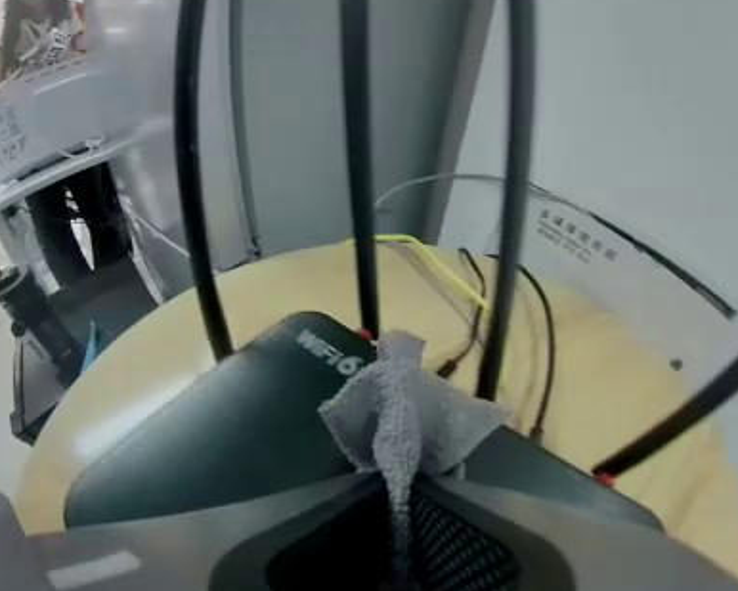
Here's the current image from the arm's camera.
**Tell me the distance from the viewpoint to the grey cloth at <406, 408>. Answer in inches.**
That's 3.9 in.

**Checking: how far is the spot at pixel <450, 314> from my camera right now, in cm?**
It's about 24.8 cm away.

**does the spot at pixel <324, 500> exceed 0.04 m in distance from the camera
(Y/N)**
Y

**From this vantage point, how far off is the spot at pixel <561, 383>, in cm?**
19.5 cm.

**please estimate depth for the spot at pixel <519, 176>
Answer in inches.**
Around 3.5 in.

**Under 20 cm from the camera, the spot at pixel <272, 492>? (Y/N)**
Y

